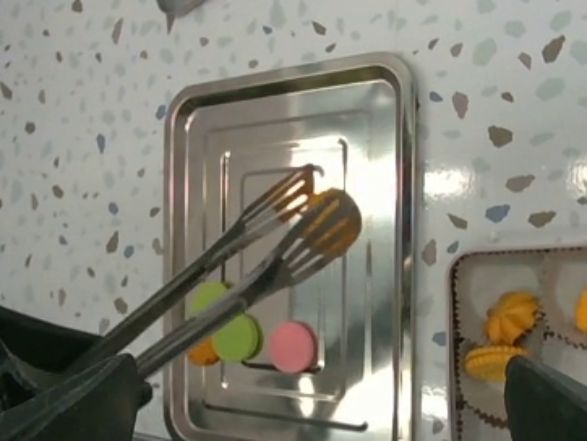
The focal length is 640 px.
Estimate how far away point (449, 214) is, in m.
0.488
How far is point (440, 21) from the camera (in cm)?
48.9
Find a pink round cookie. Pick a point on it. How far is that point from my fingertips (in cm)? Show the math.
Where the fingertips would meet: at (319, 370), depth ~ 14.9 cm
Pink round cookie: at (292, 341), depth ~ 55.2 cm
Forward = object depth - fingertip depth = 55.2 - 14.9 = 40.3 cm
Right of the fingertips ~ -2.7 cm
Down from the fingertips ~ 2.3 cm
Straight-line distance = sqrt(forward**2 + right**2 + down**2) = sqrt(40.3**2 + (-2.7)**2 + 2.3**2) = 40.5 cm
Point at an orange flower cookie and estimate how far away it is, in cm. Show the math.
Location: (513, 316)
Opposite edges: (487, 318), (535, 318)
Apparent size = 535 - 487 = 48 px
Physical size ~ 3.3 cm
Depth = focal length * physical size / apparent size = 640 * 3.3 / 48 = 44.0 cm
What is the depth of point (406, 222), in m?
0.502
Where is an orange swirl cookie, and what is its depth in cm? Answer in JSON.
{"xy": [487, 360], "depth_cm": 42.6}
